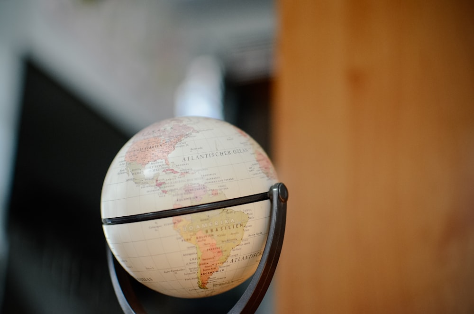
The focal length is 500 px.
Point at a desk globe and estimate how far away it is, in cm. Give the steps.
Position in the image: (185, 185)
Endpoints: (175, 296), (200, 116)
Size in pixels = √((200 - 175)² + (296 - 116)²) = 182 px
True size ≈ 11.5 cm
Depth = focal length × true size / size in pixels = 500 × 11.5 / 182 = 31.6 cm
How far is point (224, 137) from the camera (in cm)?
33.6
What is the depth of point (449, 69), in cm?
42.3
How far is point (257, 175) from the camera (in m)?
0.327
